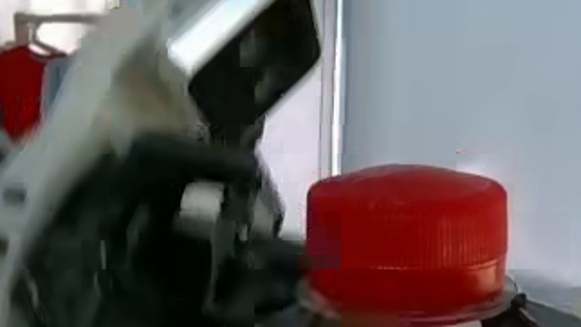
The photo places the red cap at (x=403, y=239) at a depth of 3.2 inches.
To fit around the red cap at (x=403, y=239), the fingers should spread 1.0 inches.
